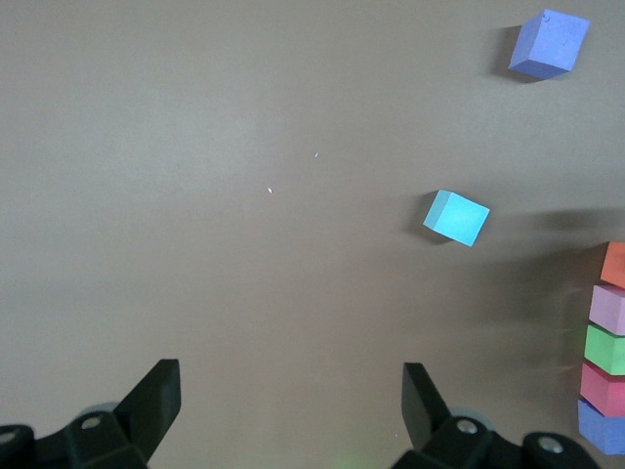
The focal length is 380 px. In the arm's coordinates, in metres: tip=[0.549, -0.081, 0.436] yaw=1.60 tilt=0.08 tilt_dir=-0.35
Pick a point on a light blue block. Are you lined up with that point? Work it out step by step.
Light blue block: at (454, 217)
Spot straight below the gripper: (317, 233)
Offset right in the picture ~ 0.195 m
Offset up in the picture ~ 0.030 m
Picture right, in the arm's axes = (cos(yaw), sin(yaw)) = (cos(1.60), sin(1.60)) = (-0.029, 1.000)
Picture up, in the arm's axes = (-sin(yaw), cos(yaw)) = (-1.000, -0.029)
Move = offset right * picture right + offset up * picture up = 0.195 * (-0.029, 1.000) + 0.030 * (-1.000, -0.029) = (-0.036, 0.194) m
New position = tip + move = (0.549, -0.081) + (-0.036, 0.194) = (0.513, 0.113) m
Length of the move = sqrt((-0.036)**2 + 0.194**2) = 0.197 m
Lined up (within 0.02 m)? 0.197 >= 0.02, so no
